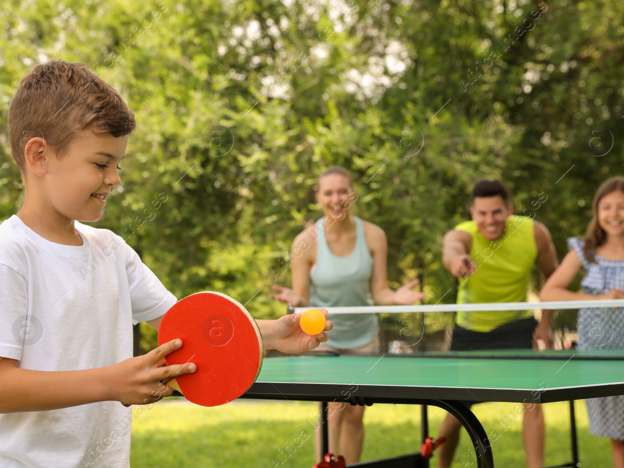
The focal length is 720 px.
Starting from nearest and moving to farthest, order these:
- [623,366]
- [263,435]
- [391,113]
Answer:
1. [623,366]
2. [263,435]
3. [391,113]

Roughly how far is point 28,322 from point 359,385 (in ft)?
3.22

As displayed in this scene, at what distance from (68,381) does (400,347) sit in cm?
322

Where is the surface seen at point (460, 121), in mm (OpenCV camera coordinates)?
(2410, -1827, 11689)

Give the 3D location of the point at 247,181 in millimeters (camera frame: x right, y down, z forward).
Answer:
(-1164, -961, 13050)

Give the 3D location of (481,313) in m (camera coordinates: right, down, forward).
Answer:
(1.02, 0.48, 4.33)

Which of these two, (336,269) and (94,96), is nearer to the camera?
(94,96)

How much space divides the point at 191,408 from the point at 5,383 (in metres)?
9.82

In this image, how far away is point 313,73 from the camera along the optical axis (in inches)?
498

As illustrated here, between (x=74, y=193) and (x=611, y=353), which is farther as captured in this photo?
(x=611, y=353)

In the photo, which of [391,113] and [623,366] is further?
[391,113]

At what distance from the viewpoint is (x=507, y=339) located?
4.30 m

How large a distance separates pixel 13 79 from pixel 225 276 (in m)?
5.48

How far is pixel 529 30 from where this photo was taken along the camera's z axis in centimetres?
1256

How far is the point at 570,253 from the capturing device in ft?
14.9

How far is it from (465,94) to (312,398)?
35.7 feet

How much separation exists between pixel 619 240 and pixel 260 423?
226 inches

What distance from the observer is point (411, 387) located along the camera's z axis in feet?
6.83

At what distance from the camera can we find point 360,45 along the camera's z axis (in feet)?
42.7

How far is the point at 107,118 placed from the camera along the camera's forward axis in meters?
1.74

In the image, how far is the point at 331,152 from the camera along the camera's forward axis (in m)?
11.7

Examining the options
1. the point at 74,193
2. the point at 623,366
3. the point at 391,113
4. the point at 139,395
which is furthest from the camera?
the point at 391,113

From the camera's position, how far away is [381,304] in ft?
17.3
